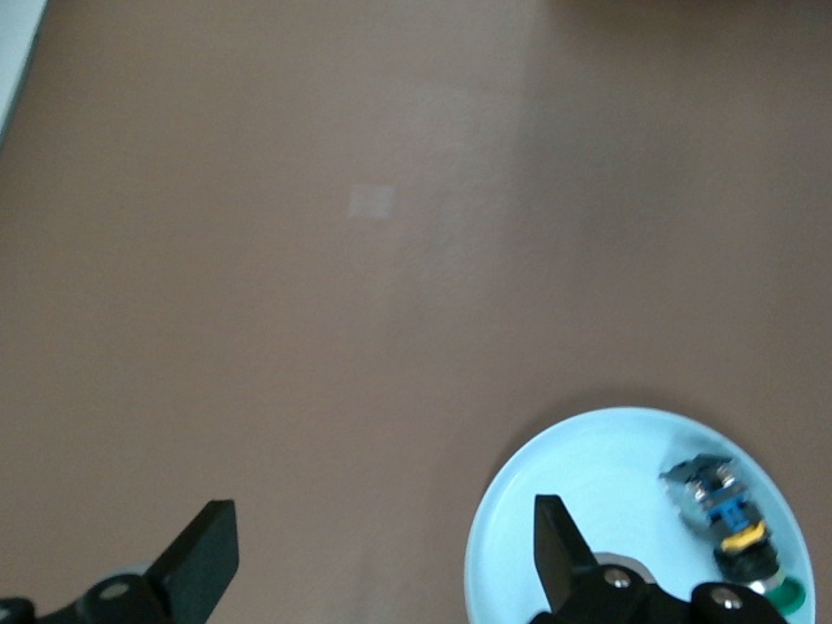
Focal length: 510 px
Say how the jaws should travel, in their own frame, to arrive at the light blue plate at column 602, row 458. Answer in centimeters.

It's 11.9 cm to the right, 3.3 cm down and 13.3 cm forward.

